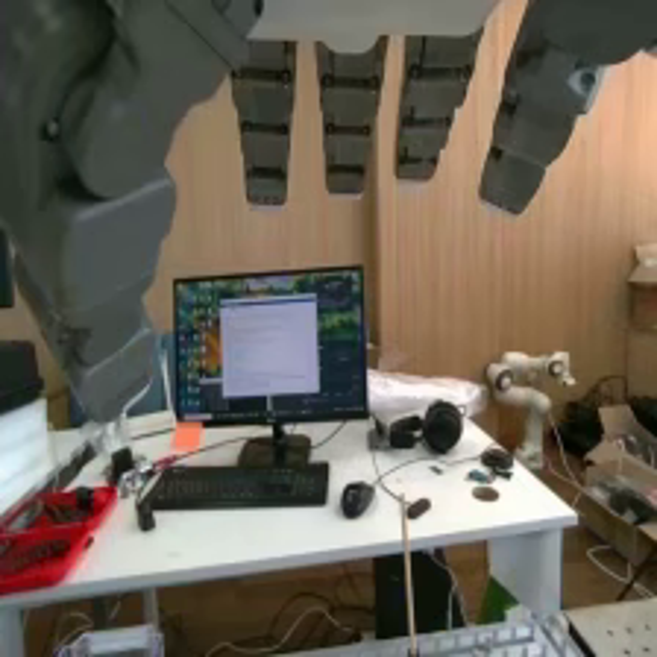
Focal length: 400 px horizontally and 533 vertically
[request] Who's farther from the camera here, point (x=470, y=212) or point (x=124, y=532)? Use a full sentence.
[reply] Between point (x=470, y=212) and point (x=124, y=532), the greater distance from the camera belongs to point (x=470, y=212).
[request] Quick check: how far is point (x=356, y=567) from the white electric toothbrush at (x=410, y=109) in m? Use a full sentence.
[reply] I don't see any white electric toothbrush in this image.
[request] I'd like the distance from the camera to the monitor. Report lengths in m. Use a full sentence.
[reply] The distance from the camera to the monitor is 1.13 m.
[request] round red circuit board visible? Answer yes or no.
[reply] no
